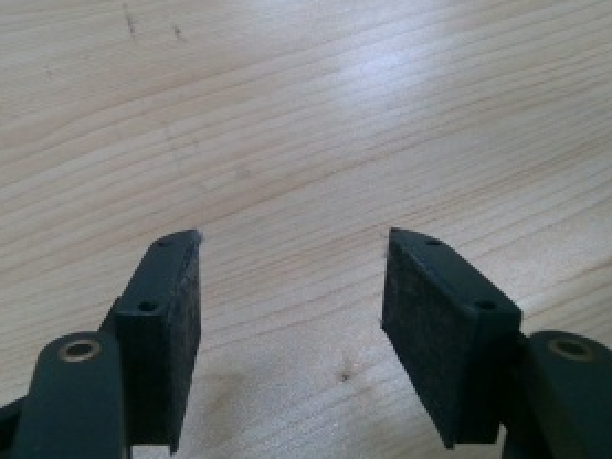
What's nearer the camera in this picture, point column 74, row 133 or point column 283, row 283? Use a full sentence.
Looking at point column 74, row 133 and point column 283, row 283, the camera sits closer to point column 283, row 283.
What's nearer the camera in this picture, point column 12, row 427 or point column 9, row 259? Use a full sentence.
Looking at point column 12, row 427 and point column 9, row 259, the camera sits closer to point column 12, row 427.
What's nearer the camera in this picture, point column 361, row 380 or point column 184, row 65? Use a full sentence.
Looking at point column 361, row 380 and point column 184, row 65, the camera sits closer to point column 361, row 380.
